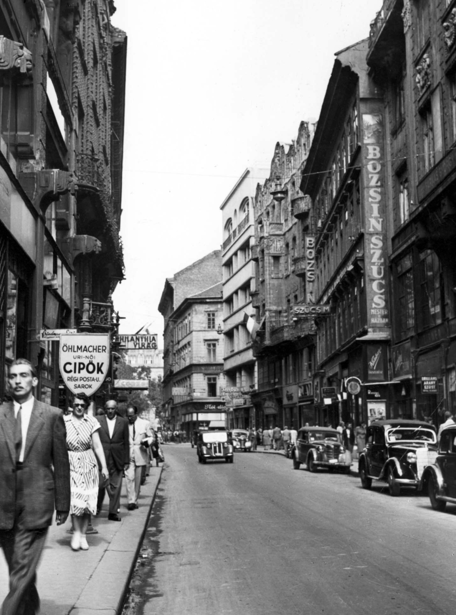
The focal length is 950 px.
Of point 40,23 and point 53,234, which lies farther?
point 53,234

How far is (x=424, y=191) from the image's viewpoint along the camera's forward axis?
33169mm

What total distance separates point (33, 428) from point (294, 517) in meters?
10.7

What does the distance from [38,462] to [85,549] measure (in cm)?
505

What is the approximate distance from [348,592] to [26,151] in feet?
44.6

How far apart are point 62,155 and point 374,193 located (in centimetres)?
1980

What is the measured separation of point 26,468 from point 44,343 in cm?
1545

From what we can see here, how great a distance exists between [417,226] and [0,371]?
2071 centimetres

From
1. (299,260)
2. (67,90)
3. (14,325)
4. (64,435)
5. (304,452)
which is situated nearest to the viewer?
(64,435)

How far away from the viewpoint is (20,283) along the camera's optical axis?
20029 mm

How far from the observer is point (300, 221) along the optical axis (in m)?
72.4

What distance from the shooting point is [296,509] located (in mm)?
18426

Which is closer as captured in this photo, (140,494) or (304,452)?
(140,494)

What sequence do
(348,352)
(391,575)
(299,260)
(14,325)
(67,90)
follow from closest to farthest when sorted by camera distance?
1. (391,575)
2. (14,325)
3. (67,90)
4. (348,352)
5. (299,260)

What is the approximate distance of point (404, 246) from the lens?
124 feet

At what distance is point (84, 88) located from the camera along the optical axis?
34.6 m

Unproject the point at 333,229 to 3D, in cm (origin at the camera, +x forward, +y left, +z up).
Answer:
(5669, -625, 461)

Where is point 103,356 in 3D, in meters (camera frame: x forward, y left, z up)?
(14.79, 1.93, -0.76)

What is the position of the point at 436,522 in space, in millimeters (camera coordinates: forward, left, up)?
(16046, -3442, -3551)

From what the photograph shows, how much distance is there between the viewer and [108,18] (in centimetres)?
4895

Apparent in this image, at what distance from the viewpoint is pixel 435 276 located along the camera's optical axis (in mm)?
33697

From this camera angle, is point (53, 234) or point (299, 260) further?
point (299, 260)

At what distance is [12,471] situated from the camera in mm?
6582
